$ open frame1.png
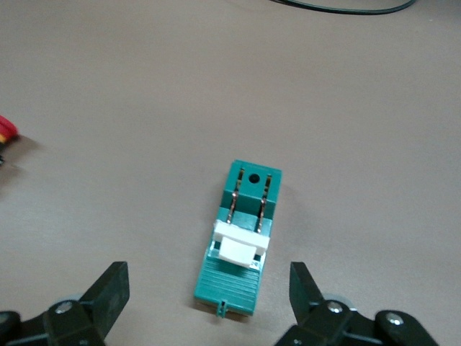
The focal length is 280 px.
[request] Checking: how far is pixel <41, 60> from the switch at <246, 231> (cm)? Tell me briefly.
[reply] Estimated: 34.0 cm.
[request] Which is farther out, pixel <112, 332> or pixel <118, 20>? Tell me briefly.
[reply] pixel <118, 20>
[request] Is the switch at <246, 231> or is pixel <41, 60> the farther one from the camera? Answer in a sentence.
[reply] Pixel <41, 60>, it's more distant.
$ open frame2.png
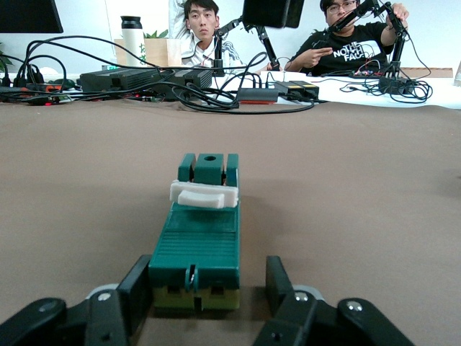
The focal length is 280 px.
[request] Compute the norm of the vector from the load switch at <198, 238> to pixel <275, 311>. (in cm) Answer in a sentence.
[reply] It's about 5.2 cm.
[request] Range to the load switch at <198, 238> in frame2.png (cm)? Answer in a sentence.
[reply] It's roughly 14.8 cm from the lens.
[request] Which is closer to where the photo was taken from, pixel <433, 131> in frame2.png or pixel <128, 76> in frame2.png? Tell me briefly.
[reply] Going with pixel <433, 131> in frame2.png.
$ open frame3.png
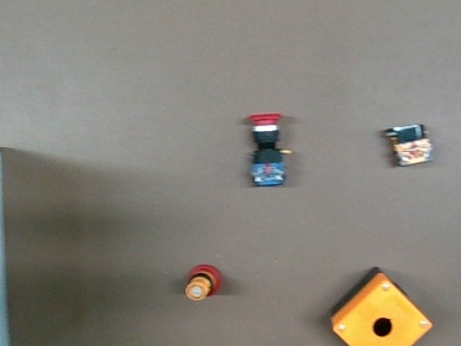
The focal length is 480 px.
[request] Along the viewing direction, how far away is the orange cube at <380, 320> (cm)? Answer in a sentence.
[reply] I'd estimate 48.4 cm.
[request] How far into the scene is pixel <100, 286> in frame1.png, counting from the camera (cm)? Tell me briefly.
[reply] 12.1 cm.
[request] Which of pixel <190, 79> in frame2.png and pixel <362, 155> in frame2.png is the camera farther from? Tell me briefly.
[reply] pixel <190, 79> in frame2.png
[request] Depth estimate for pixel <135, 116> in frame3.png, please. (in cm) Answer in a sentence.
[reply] It's 56.6 cm away.
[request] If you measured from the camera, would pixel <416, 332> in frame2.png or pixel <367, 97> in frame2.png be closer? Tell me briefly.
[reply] Going with pixel <416, 332> in frame2.png.
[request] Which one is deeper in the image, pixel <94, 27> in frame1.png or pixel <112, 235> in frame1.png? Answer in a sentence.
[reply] Pixel <94, 27> in frame1.png is the more distant one.
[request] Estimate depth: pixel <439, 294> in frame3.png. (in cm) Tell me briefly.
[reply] Maybe 52.3 cm.
